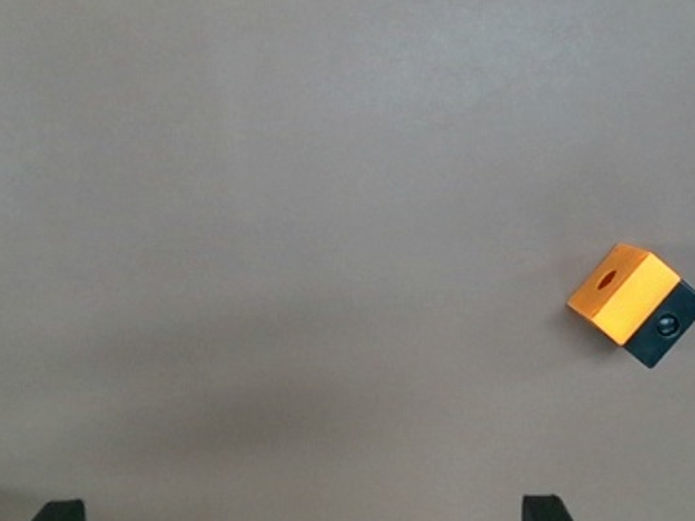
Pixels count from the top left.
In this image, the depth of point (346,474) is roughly 0.683 m.
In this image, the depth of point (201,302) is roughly 0.663 m.
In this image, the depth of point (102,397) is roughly 0.675 m.
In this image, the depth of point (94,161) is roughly 0.647 m.
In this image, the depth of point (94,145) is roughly 0.646 m.
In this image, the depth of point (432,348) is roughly 0.665 m.
